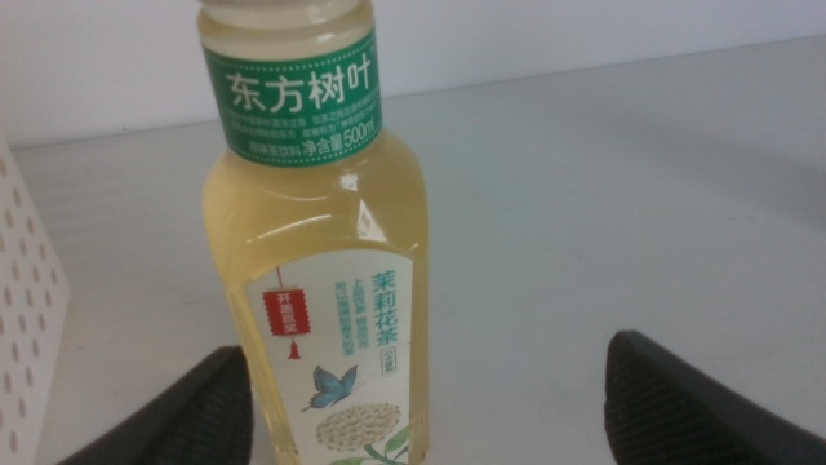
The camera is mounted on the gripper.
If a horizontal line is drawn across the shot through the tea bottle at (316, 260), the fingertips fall below it.
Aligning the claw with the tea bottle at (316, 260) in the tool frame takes 2.9 cm left and 1.1 cm up.
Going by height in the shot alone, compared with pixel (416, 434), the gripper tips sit higher.
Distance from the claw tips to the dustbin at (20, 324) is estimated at 20.6 cm.
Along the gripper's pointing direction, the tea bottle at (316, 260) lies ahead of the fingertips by 3.3 cm.
